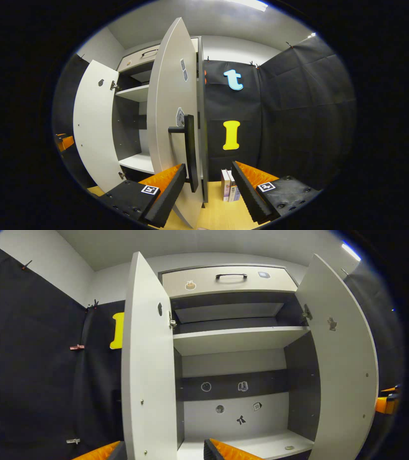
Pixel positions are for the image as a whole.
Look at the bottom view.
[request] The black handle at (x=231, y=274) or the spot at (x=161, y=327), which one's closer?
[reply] The spot at (x=161, y=327)
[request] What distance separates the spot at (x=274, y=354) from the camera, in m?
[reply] 0.723 meters
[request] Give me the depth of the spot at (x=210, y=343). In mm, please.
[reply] 594 millimeters
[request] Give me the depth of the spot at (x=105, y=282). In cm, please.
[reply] 158.6 centimeters
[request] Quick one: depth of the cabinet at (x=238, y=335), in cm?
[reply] 53.7 centimeters
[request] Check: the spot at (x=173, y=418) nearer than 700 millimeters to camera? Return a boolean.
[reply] True
